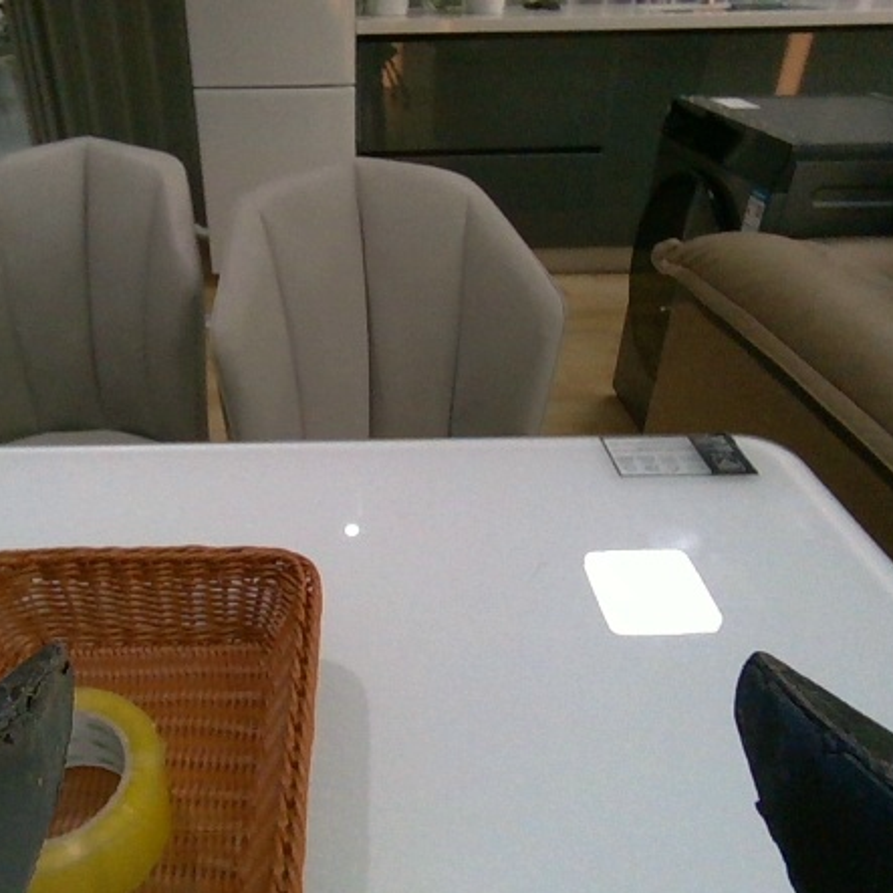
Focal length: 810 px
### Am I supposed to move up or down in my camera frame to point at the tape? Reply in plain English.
Going by the hand-eye camera, the hand must shift toward the tape down.

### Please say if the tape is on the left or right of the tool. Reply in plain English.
The side of the gripper that the tape is on is the left.

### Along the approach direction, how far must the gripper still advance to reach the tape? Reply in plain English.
The forward distance from the fingertips along the approach axis to the tape is 6.0 inches.

